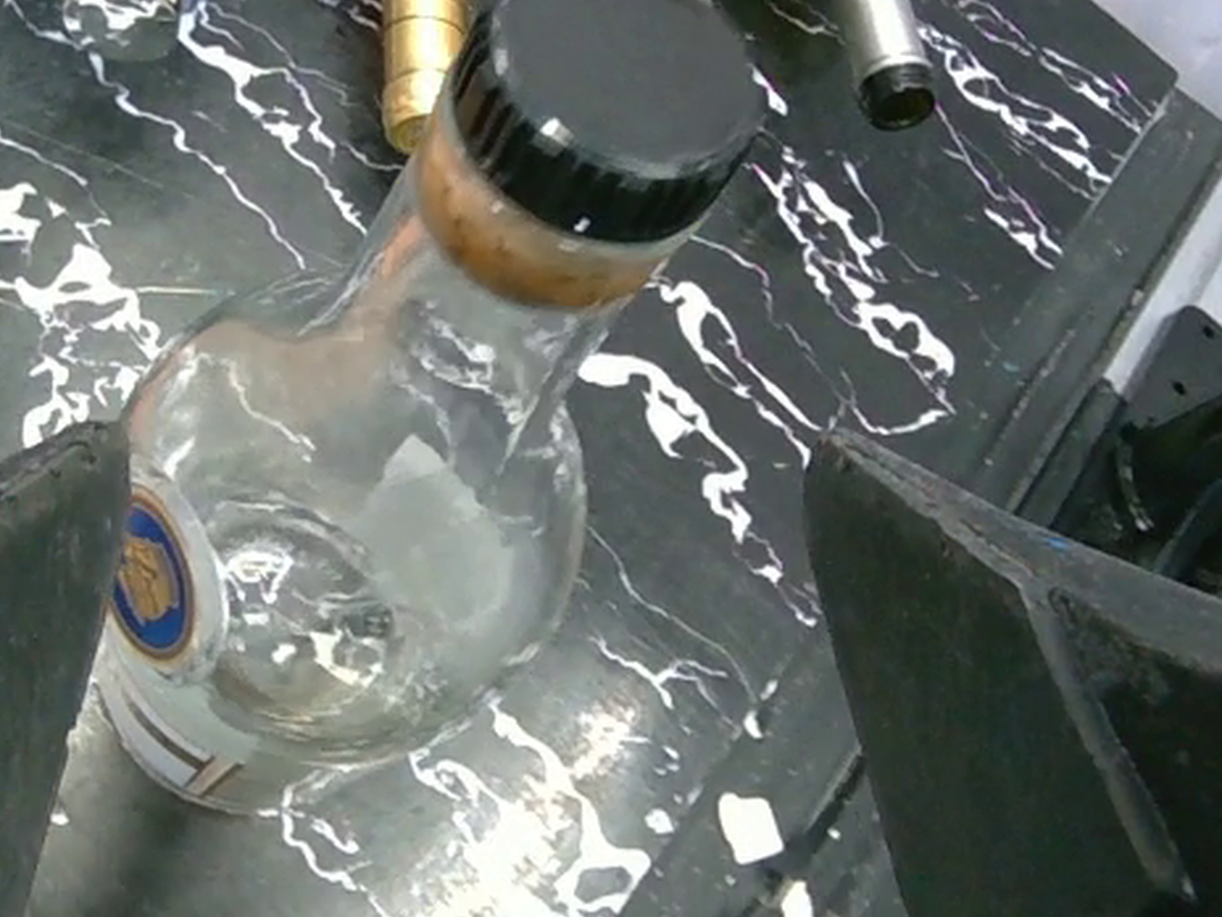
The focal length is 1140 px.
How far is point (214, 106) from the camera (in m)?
0.396
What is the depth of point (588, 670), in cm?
34.2
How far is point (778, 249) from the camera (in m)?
0.444
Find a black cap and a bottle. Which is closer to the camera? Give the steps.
Black cap: pixel (604, 96), depth ≈ 10.1 cm
Bottle: pixel (356, 488), depth ≈ 15.9 cm
Comparison: 10.1 < 15.9
Answer: black cap
